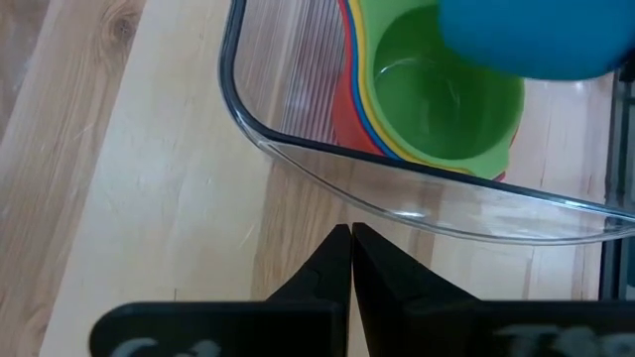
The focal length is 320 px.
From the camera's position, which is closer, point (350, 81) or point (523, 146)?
point (350, 81)

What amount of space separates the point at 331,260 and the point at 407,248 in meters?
0.128

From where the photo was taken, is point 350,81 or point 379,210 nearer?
point 350,81

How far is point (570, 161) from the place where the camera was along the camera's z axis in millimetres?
222

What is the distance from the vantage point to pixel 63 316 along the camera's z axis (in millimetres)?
155

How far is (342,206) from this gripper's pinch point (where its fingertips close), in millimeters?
79

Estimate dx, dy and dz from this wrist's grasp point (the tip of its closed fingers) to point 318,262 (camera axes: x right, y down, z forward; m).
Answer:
(-0.010, 0.000, -0.034)

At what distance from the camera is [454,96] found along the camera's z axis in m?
0.170

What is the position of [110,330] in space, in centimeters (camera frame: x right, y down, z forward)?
(-2.4, 1.7, 3.6)

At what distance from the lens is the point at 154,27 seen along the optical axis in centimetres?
17.8

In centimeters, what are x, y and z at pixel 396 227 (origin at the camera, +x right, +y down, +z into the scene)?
(4.5, 2.7, 19.3)

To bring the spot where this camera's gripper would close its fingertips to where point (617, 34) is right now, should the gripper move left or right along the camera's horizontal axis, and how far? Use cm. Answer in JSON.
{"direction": "right", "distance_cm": 7.0}

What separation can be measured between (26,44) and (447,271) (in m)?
0.264

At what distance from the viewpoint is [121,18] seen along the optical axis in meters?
0.175

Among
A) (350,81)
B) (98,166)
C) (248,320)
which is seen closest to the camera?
(248,320)

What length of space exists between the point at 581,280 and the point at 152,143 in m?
0.284

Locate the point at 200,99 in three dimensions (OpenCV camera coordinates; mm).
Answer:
(-67, -46, 179)

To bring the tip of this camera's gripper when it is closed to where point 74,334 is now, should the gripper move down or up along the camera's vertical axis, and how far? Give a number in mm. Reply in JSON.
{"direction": "down", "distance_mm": 56}

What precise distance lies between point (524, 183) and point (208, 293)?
208mm

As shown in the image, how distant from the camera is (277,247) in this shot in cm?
17.9

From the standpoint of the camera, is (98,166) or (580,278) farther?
(580,278)

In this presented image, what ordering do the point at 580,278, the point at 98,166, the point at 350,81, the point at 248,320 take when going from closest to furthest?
the point at 248,320 → the point at 350,81 → the point at 98,166 → the point at 580,278

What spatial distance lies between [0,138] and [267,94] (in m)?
0.134

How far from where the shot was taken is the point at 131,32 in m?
0.175

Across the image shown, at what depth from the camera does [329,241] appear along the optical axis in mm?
89

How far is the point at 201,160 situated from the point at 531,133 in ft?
0.705

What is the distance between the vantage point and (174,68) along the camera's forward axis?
0.178m
